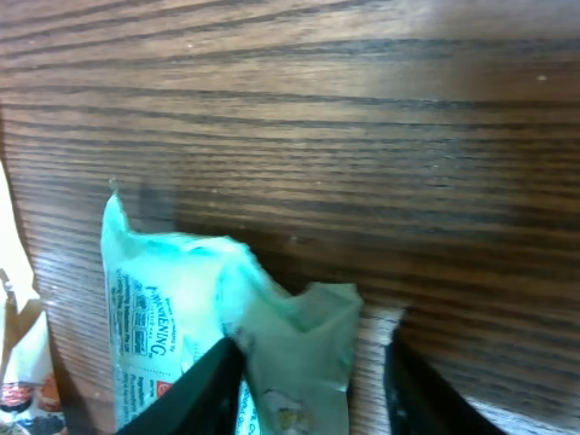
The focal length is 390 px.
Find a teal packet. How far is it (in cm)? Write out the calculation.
Pixel: (192, 294)
Endpoints: (108, 310), (356, 322)
Size in pixels = √((356 − 108)² + (322 − 310)²) = 248 px
Real size ≈ 6.5 cm
Depth = focal length × real size / size in pixels = 390 × 6.5 / 248 = 10.2 cm
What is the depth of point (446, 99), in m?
0.075
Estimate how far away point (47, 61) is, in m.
0.119
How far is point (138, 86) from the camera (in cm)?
10.7
